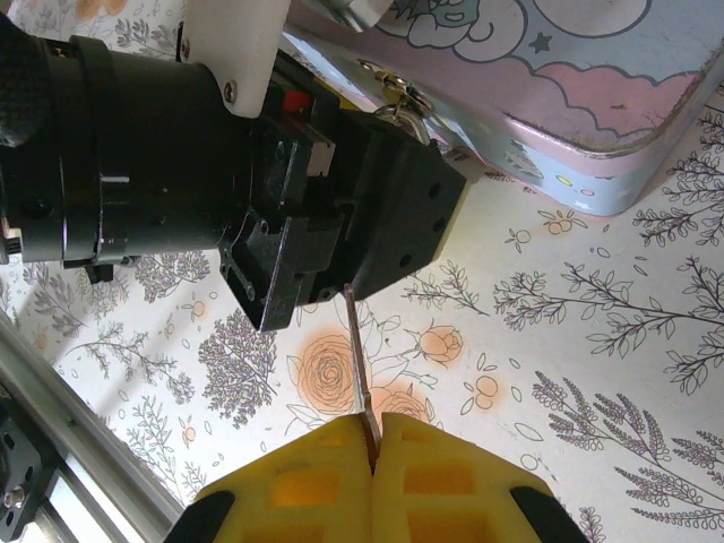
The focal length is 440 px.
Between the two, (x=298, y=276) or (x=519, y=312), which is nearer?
(x=298, y=276)

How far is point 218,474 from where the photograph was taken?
239 mm

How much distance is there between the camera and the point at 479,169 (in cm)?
19.8

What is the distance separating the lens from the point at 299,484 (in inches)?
2.85

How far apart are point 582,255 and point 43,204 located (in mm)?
176

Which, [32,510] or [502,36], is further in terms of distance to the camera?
[32,510]

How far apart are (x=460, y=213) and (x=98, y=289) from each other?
0.260 metres

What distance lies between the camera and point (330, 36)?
151 millimetres

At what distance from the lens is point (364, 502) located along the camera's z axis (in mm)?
61

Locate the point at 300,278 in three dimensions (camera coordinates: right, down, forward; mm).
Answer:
(-18, 2, 123)

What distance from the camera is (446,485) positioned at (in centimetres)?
7.3

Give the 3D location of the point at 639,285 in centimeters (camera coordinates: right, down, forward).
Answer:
(10.3, 0.5, 16.4)

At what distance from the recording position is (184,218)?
0.118m

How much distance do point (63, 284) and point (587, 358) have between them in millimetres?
354

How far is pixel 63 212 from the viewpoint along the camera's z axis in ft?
0.330

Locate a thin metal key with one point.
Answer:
(359, 351)

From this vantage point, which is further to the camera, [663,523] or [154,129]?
[663,523]

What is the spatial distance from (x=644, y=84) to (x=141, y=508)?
31.9cm

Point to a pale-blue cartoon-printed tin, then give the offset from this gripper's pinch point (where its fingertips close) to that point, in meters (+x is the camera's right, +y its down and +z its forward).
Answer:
[566, 114], offset (0.051, -0.077, 0.022)
